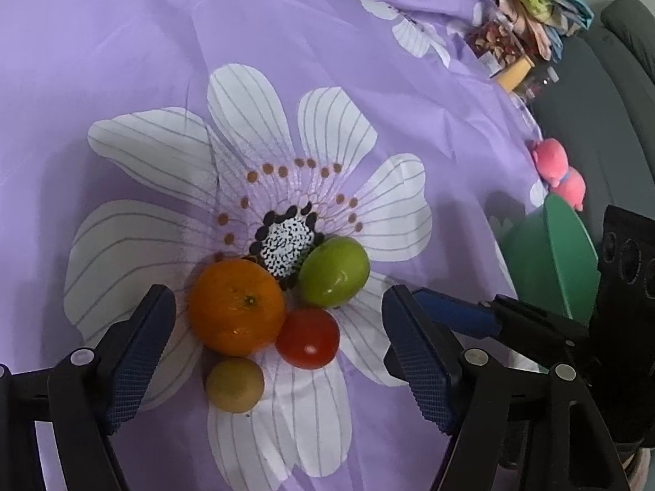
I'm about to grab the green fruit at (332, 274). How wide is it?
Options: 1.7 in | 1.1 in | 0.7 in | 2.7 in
1.7 in
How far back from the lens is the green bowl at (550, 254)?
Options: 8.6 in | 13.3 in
8.6 in
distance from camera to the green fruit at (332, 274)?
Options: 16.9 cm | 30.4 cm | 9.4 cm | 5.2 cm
16.9 cm
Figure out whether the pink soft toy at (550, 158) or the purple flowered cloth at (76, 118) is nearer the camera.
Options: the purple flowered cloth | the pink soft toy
the purple flowered cloth
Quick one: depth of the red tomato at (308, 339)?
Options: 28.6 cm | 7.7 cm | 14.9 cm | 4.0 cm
14.9 cm
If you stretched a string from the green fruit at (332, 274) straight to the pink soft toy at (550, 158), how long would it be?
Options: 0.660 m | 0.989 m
0.660 m
